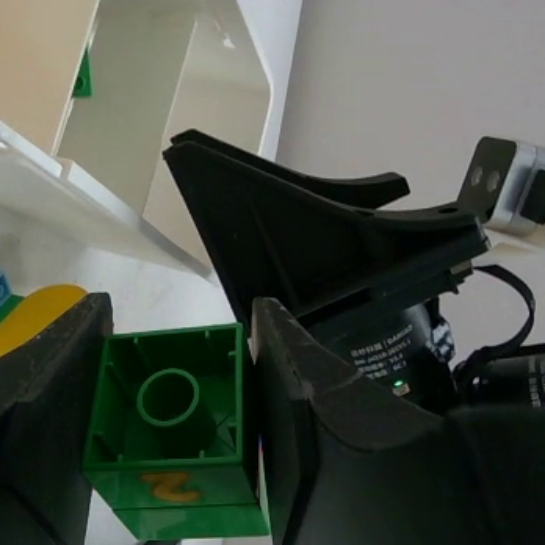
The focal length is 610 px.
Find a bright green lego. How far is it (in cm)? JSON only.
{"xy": [171, 440], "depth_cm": 12.4}
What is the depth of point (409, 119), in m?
0.79
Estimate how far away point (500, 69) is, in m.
0.77
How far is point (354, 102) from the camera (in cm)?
81.8
